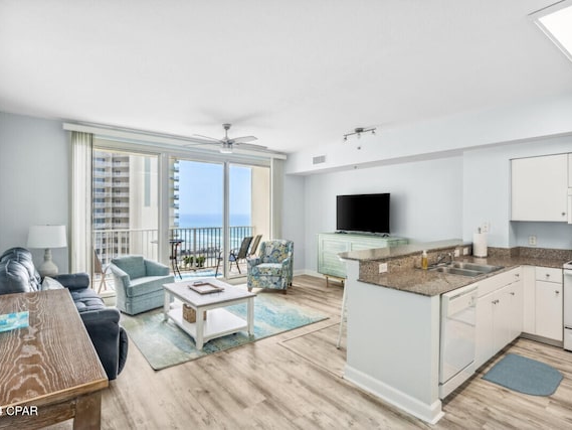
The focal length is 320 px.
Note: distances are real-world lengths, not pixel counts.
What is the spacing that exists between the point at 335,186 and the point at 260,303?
2871 mm

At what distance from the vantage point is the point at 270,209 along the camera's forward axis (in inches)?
259

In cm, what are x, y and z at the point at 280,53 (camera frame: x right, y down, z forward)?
(-4, -124, 249)

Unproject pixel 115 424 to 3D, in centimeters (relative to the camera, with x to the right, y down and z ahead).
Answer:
(-112, 137, 211)

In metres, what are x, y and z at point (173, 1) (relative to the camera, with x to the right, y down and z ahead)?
(-0.65, -1.23, 1.87)

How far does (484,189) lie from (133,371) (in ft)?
14.2

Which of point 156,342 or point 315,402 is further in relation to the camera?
point 156,342

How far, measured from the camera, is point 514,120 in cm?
354

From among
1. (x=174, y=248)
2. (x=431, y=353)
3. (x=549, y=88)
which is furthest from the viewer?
(x=174, y=248)

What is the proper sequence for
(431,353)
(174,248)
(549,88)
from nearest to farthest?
1. (431,353)
2. (549,88)
3. (174,248)

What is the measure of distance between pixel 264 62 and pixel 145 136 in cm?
296

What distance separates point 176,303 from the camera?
4.72 m

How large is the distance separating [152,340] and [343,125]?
3549mm

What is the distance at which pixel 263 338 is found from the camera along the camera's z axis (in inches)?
140

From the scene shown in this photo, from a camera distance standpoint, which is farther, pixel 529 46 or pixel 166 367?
pixel 166 367

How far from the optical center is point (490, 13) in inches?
77.4

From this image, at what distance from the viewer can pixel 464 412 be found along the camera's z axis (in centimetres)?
224

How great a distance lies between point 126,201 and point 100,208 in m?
0.57

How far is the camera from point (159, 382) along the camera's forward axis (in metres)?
2.65

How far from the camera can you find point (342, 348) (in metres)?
3.25

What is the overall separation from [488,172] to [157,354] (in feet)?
14.0

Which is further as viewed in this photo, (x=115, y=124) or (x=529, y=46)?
(x=115, y=124)

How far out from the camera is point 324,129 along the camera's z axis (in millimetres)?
4706
